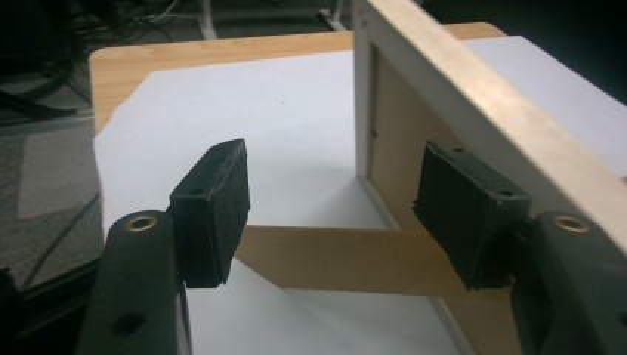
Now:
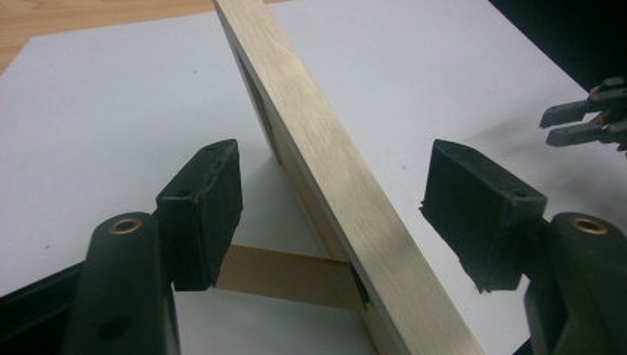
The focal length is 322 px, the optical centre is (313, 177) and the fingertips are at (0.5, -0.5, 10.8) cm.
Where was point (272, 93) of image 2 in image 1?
[436, 60]
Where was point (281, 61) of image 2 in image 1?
[438, 38]
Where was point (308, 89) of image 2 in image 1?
[468, 58]
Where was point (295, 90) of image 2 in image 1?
[456, 58]
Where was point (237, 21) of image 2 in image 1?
[391, 12]
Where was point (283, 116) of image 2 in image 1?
[452, 76]
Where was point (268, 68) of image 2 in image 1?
[427, 43]
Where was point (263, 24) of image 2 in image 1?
[414, 14]
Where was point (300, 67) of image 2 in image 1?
[457, 42]
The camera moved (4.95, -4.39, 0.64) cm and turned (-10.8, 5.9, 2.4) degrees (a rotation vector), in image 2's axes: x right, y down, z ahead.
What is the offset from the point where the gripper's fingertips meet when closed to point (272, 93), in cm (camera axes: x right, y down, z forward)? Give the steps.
Same point in image 1: (436, 60)
Lens distortion: small
With the camera's turn undone = (436, 60) rotated by (10.8, -5.9, -2.4) degrees = (402, -14)
Parallax in x = 402 − 272 = 130 px
Pixels from centre = 402 − 313 = 89 px
Depth = (focal length × move right − pixels from centre × move ahead) / parallax = (322 × 4.95 − 89 × 0.64) / 130 = (1593.9 − 56.96) / 130 = 1536.94 / 130 = 11.8 cm
Right of the camera = (x − centre x) × depth / focal length = (272 − 313) × 11.8 / 322 = -1.5 cm
Down from the camera = (y − centre y) × depth / focal length = (93 − 177) × 11.8 / 322 = -3.1 cm
Offset = (right, down, depth) − fingertips = (-1.5, -3.1, 11.8) − (0.5, -0.5, 10.8) = (-2.0, -2.6, 1.0) cm
Would the fingertips close on that exact spot? no
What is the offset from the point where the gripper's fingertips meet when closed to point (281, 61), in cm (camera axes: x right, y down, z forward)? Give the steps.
Same point in image 1: (438, 38)
Lens distortion: small
With the camera's turn undone = (438, 38) rotated by (10.8, -5.9, -2.4) degrees = (405, -40)
Parallax in x = 405 − 281 = 124 px
Pixels from centre = 405 − 313 = 92 px
Depth = (focal length × move right − pixels from centre × move ahead) / parallax = (322 × 4.95 − 92 × 0.64) / 124 = (1593.9 − 58.88) / 124 = 1535.02 / 124 = 12.4 cm
Right of the camera = (x − centre x) × depth / focal length = (281 − 313) × 12.4 / 322 = -1.2 cm
Down from the camera = (y − centre y) × depth / focal length = (61 − 177) × 12.4 / 322 = -4.5 cm
Offset = (right, down, depth) − fingertips = (-1.2, -4.5, 12.4) − (0.5, -0.5, 10.8) = (-1.7, -4.0, 1.6) cm
Would the fingertips close on that exact spot? no
